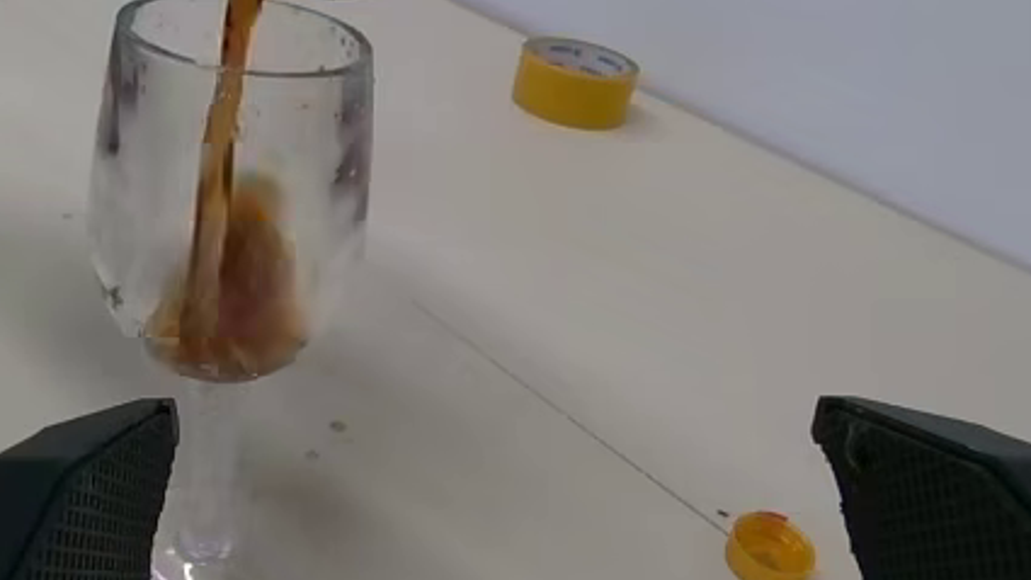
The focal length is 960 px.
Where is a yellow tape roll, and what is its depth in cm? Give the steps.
Pixel: (576, 83)
Endpoints: (517, 69), (630, 97)
Span in pixels = √((630 - 517)² + (97 - 69)²) = 116 px
Real span ≈ 8.3 cm
Distance = focal length × real span / span in pixels = 960 × 8.3 / 116 = 68.7 cm
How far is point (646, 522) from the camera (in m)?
0.36
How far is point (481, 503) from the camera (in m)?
0.35
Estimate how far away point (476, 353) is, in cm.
43.2
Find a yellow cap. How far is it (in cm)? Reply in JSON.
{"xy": [770, 554], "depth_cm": 34.8}
